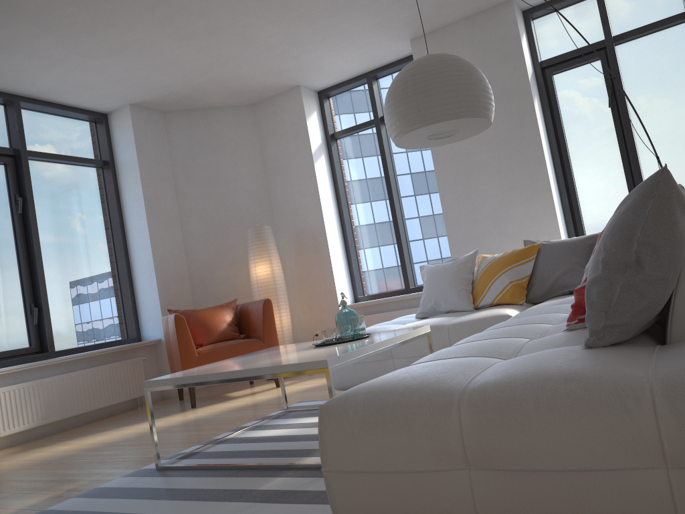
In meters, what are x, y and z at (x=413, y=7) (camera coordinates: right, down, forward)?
(0.61, -2.12, 5.05)

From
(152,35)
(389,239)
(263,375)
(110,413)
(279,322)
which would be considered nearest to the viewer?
(263,375)

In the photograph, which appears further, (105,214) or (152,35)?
(105,214)

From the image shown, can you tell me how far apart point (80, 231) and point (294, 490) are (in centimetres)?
449

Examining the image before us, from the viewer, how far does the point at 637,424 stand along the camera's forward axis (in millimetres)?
1196

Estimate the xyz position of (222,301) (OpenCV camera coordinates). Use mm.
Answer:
(-1287, 477, 6358)

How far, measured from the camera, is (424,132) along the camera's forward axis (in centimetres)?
313

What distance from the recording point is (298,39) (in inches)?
207

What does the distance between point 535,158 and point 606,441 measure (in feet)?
14.0

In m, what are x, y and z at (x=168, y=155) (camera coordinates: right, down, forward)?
(-1.87, -1.09, 6.37)

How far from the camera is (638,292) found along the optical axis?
1.50 meters

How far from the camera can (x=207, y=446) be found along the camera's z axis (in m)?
3.18

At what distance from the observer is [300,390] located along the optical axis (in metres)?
4.83

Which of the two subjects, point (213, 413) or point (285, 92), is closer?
point (213, 413)

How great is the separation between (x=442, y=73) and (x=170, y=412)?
137 inches

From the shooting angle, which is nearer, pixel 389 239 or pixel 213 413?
pixel 213 413

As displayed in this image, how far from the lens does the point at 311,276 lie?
6351 millimetres

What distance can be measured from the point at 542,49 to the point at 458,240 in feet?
6.40

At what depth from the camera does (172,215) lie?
20.6 feet

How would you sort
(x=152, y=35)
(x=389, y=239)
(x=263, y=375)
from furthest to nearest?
(x=389, y=239)
(x=152, y=35)
(x=263, y=375)

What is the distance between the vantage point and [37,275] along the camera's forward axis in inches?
206

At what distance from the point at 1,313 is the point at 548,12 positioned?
554cm

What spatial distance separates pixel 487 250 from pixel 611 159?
135 centimetres
